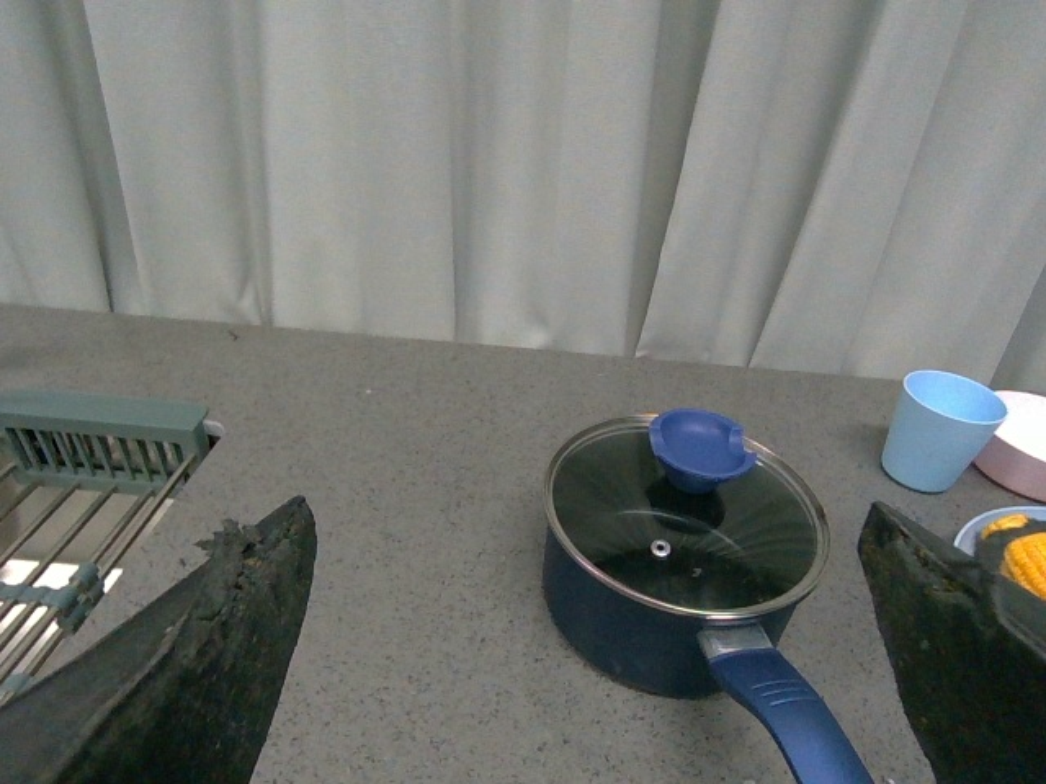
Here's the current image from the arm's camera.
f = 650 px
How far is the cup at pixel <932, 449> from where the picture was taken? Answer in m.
0.528 m
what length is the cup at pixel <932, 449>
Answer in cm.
10.6 cm
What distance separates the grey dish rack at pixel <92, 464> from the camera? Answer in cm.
60.9 cm
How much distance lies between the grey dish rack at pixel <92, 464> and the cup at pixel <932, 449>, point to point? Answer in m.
0.744 m
